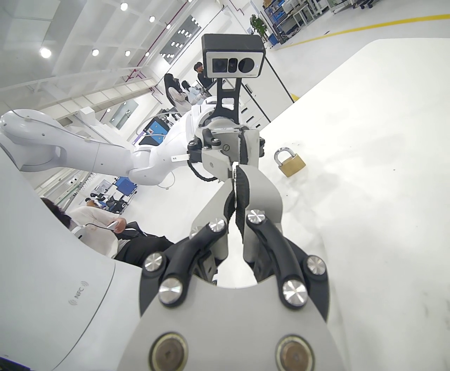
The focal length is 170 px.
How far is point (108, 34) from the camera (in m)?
4.012
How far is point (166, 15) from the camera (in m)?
5.000
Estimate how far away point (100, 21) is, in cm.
345.5
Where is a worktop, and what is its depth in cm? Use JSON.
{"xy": [368, 140], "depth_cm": 26.4}
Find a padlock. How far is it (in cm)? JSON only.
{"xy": [290, 162], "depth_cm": 33.1}
